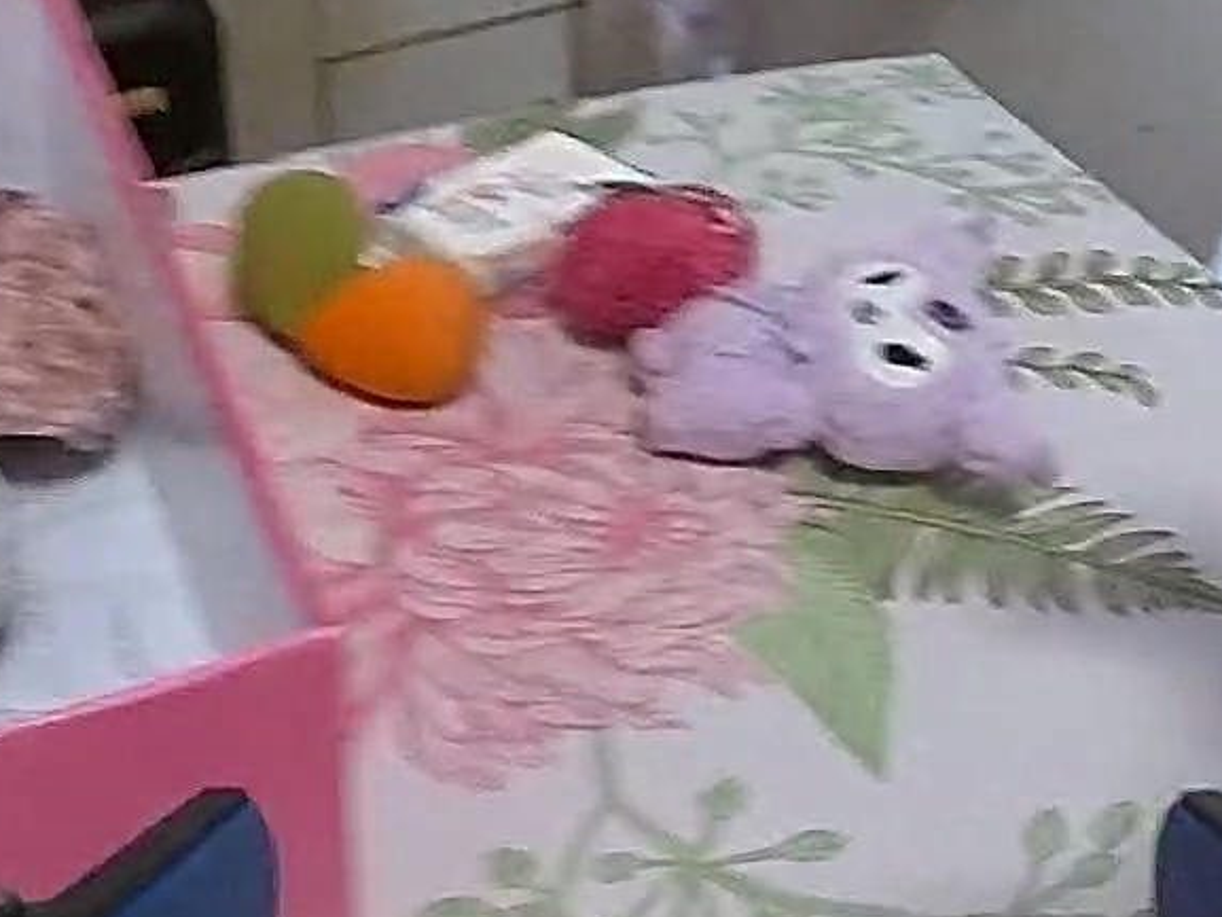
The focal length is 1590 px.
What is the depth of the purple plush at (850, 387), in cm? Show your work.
Real size ≈ 10.5 cm
Opposite edges: (647, 444), (1006, 344)
Apparent size = sqrt((1006 - 647)^2 + (444 - 344)^2) = 373 px
Distance from the camera = focal length * real size / apparent size = 1590 * 10.5 / 373 = 44.8 cm
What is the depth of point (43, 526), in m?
0.387
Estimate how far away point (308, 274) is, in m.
0.446
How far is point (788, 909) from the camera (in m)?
0.333
